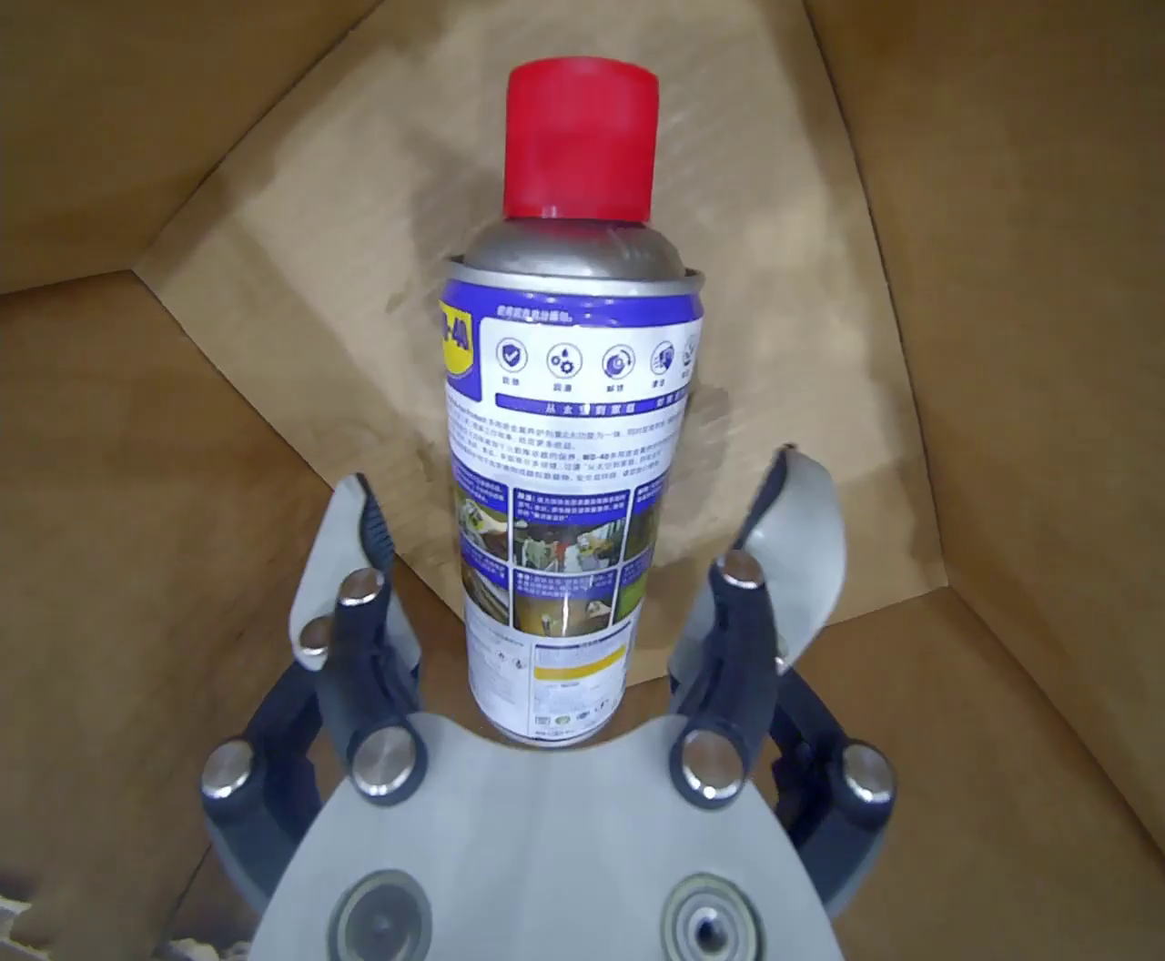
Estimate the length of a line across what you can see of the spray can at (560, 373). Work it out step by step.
Real span: about 15.9 cm
Edges: (498, 727), (616, 61)
Span in the image = sqrt((616 - 498)^2 + (727 - 61)^2) = 676 px
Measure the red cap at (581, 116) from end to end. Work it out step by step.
Real span: about 2.8 cm
Edges: (578, 217), (584, 57)
Span in the image = sqrt((584 - 578)^2 + (217 - 57)^2) = 160 px
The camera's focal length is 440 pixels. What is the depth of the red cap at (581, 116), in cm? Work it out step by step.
Depth = focal length * real span / span in the image = 440 * 2.8 / 160 = 7.7 cm
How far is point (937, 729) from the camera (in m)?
0.154
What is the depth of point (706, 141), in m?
0.117
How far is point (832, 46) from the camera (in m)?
0.098
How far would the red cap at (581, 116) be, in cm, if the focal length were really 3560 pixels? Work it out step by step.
Depth = focal length * real span / span in the image = 3560 * 2.8 / 160 = 62.3 cm
